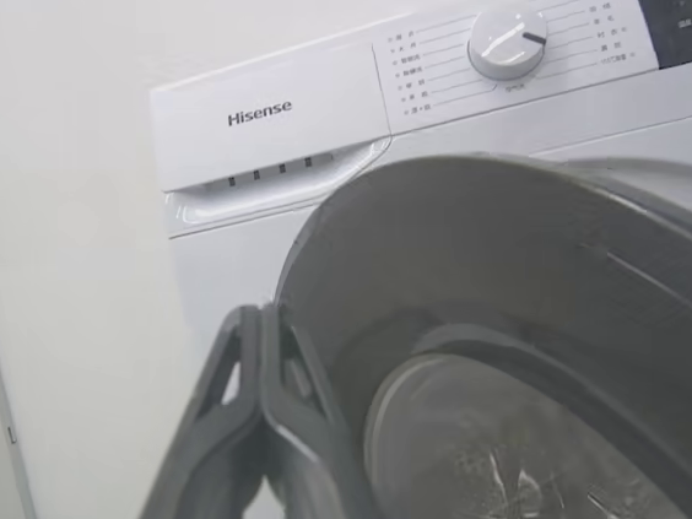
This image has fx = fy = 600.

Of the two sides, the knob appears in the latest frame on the right.
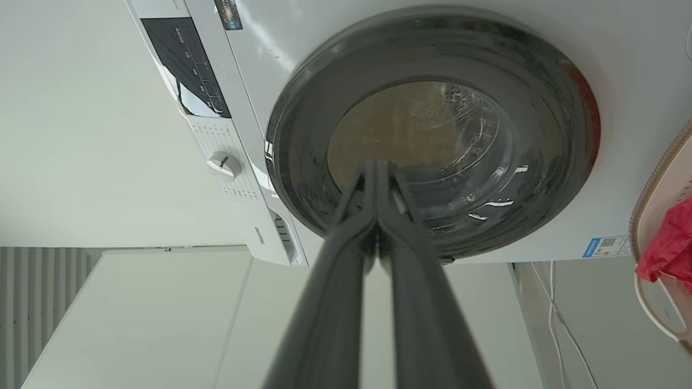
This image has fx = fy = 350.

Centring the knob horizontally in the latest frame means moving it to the right.
